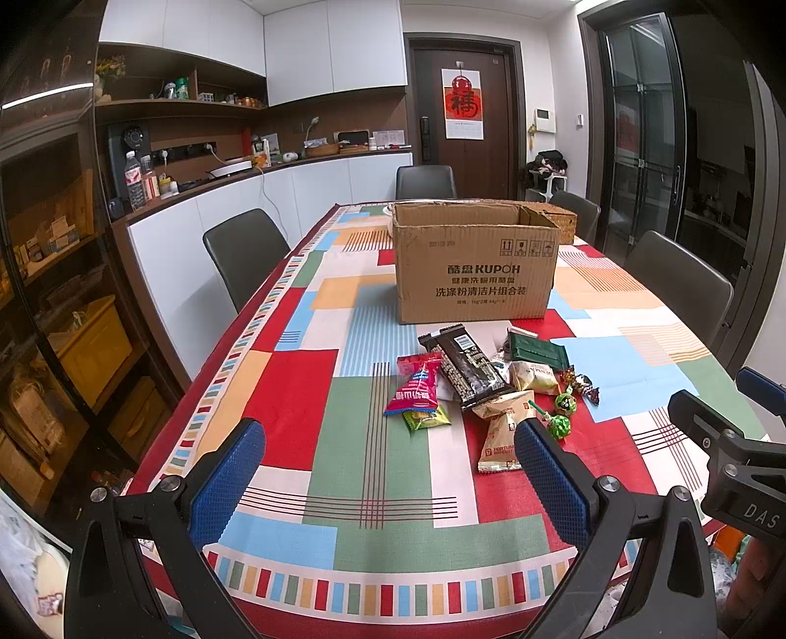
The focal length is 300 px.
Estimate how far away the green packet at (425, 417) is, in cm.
30.0
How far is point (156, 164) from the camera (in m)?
1.02
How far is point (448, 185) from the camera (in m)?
1.74
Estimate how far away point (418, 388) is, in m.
0.30
